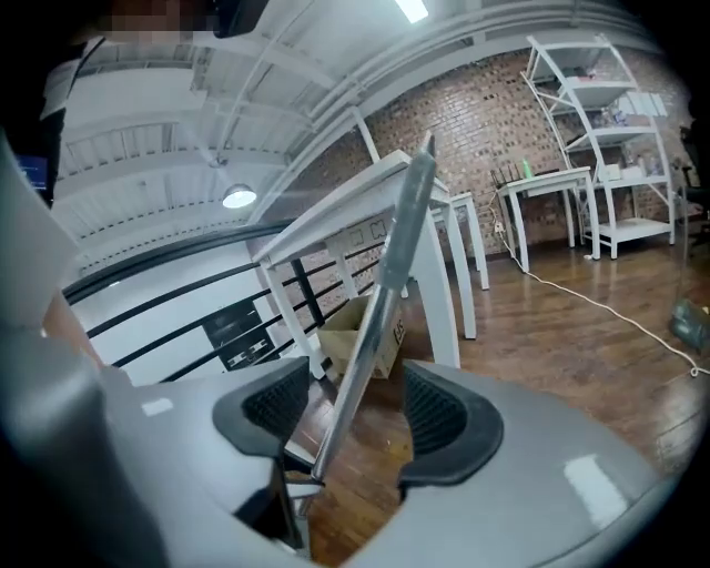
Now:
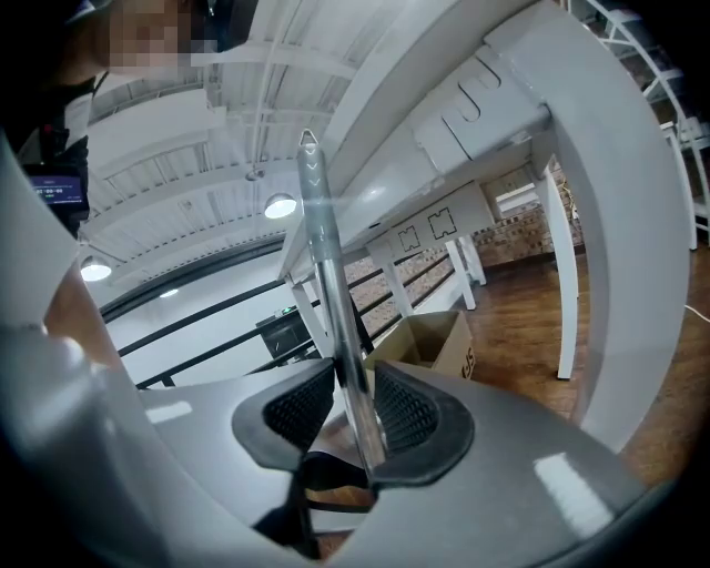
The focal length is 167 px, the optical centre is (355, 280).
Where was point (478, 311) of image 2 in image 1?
[410, 298]
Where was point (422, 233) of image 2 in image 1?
[365, 234]
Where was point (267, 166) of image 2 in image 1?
[231, 155]
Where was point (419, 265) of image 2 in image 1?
[365, 263]
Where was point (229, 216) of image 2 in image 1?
[180, 201]
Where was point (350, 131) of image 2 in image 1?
[340, 197]
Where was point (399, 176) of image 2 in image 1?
[354, 213]
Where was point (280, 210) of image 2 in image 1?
[237, 200]
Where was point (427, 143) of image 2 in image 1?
[364, 206]
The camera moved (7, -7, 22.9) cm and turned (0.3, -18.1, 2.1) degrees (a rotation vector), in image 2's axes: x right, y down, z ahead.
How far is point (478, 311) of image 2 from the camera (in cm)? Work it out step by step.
Same point in image 1: (410, 298)
Lens distortion: too large to triangulate
Depth by eye ≈ 105.5 cm
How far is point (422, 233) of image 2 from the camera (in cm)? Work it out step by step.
Same point in image 1: (365, 234)
Lens distortion: small
Corrected for the turn = (365, 234) rotated by (-0.3, 18.1, -2.1) degrees = (419, 230)
Disparity in x = 419 - 422 = -3 px, too small to triangulate
Depth by eye ≈ 48.3 cm
